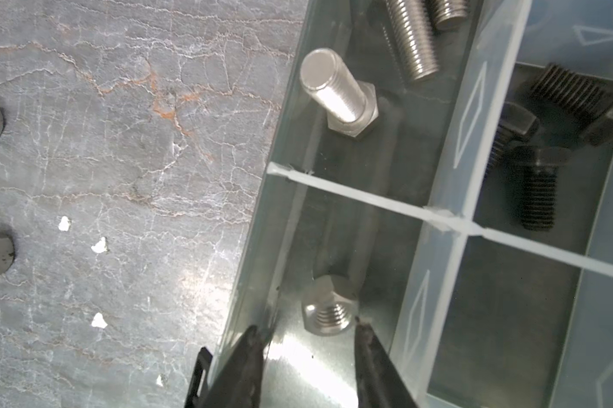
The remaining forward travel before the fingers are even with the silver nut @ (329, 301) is three centimetres.
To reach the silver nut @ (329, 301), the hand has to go right.
